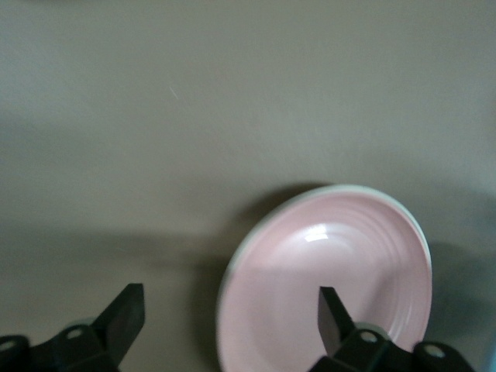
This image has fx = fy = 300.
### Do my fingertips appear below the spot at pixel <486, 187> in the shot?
yes

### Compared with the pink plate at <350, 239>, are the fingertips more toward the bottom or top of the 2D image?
bottom

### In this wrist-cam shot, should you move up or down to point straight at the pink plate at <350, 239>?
up

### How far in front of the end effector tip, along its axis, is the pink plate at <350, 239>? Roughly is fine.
81 mm

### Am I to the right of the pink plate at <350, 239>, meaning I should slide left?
no

